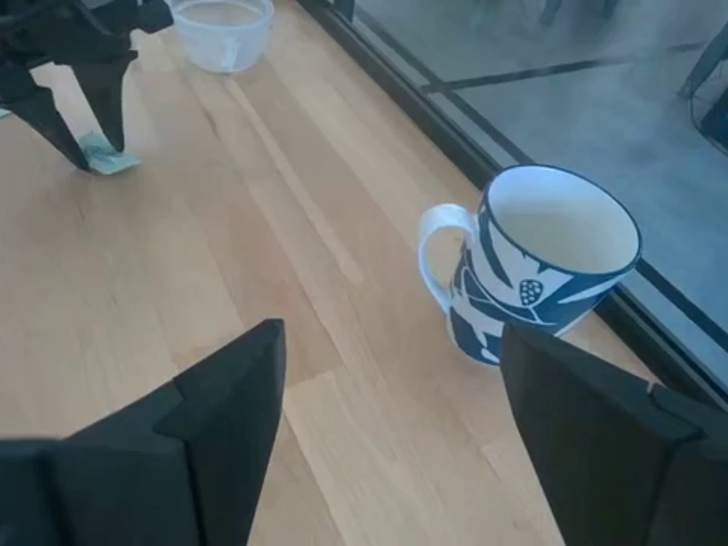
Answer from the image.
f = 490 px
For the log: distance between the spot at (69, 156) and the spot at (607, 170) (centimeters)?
235.3
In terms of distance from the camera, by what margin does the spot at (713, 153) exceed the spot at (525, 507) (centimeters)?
226.2
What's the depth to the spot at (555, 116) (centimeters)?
256.1
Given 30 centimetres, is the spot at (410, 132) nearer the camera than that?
no
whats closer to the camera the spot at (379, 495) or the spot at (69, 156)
spot at (379, 495)
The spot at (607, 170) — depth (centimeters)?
226.7
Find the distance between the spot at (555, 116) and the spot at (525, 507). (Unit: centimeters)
263.3
